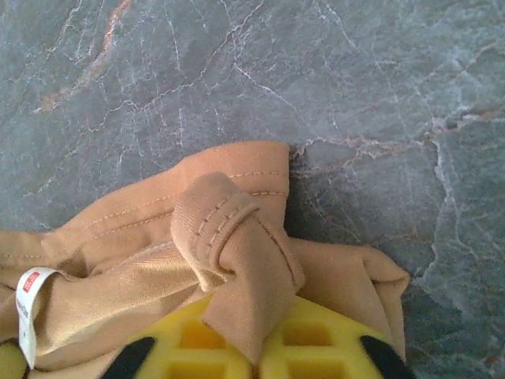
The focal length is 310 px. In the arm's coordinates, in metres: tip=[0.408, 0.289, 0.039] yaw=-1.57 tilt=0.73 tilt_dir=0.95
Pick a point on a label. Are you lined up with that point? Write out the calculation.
Label: at (30, 283)
Spot straight below the gripper: (286, 285)
Offset right in the picture ≈ -0.090 m
Offset up in the picture ≈ -0.005 m
Picture right, in the arm's axes = (cos(yaw), sin(yaw)) = (cos(-1.57), sin(-1.57)) = (0.001, -1.000)
Picture up, in the arm's axes = (-sin(yaw), cos(yaw)) = (1.000, 0.001)
Move = offset right × picture right + offset up × picture up = -0.090 × (0.001, -1.000) + (-0.005) × (1.000, 0.001) = (-0.005, 0.090) m
Goal = tip + move = (0.408, 0.289) + (-0.005, 0.090) = (0.403, 0.379) m
Distance to move = √((-0.005)² + 0.090²) = 0.090 m
Lined up (within 0.02 m)? 0.090 ≥ 0.02, so no
